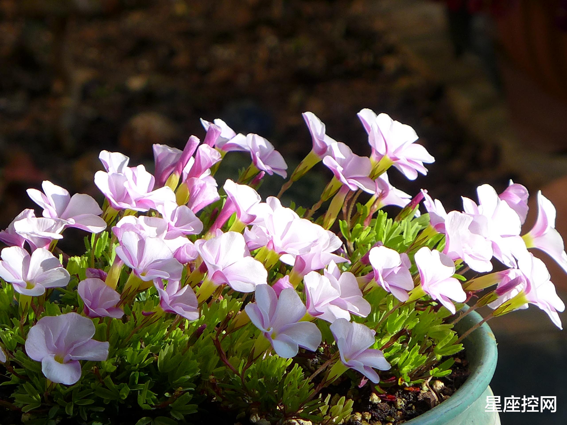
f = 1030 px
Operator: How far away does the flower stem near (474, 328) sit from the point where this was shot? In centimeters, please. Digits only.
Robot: 45.2
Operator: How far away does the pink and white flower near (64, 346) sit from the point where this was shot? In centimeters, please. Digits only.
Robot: 39.9
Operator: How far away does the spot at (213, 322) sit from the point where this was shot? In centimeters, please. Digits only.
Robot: 44.5
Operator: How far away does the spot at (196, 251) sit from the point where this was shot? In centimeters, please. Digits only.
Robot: 41.5
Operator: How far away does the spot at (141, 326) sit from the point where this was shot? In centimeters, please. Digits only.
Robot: 42.8
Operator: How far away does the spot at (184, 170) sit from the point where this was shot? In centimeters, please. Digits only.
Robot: 46.7
